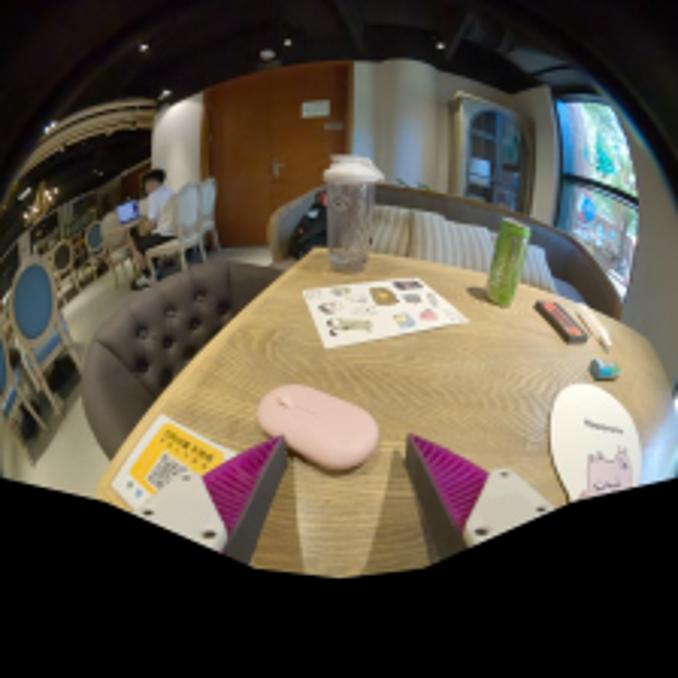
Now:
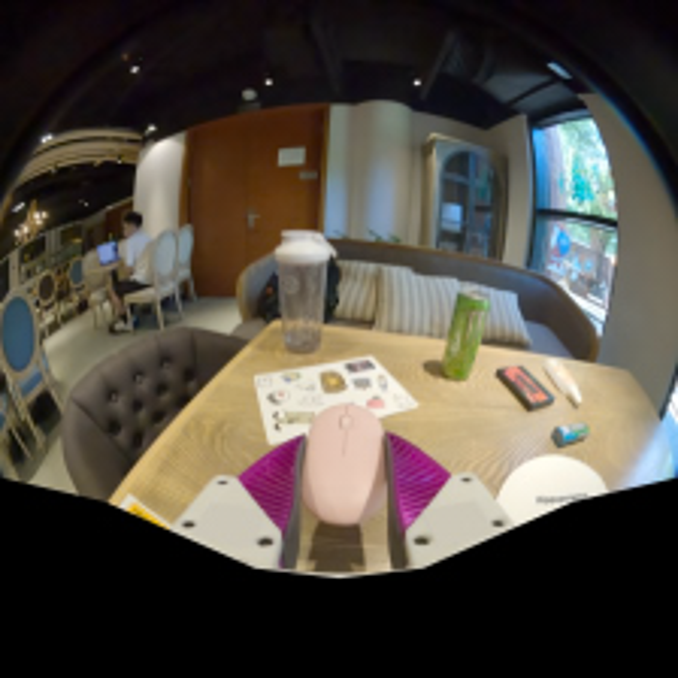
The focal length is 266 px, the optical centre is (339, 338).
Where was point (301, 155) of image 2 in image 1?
[325, 108]
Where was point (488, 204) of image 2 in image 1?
[516, 164]
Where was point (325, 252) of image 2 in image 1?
[374, 175]
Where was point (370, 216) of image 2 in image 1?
[398, 166]
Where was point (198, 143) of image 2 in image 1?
[217, 101]
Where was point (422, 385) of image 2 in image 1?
[469, 306]
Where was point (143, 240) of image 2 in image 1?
[166, 194]
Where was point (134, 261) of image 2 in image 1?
[157, 215]
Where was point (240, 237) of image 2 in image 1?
[265, 187]
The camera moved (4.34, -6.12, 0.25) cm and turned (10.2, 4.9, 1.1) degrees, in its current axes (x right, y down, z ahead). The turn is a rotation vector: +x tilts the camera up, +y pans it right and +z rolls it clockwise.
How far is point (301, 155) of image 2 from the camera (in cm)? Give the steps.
Match in image 1: (325, 108)
Lens distortion: too large to triangulate
Depth ~ 246.4 cm
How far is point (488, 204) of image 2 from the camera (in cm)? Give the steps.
Match in image 1: (516, 164)
Lens distortion: too large to triangulate
Depth ~ 209.8 cm
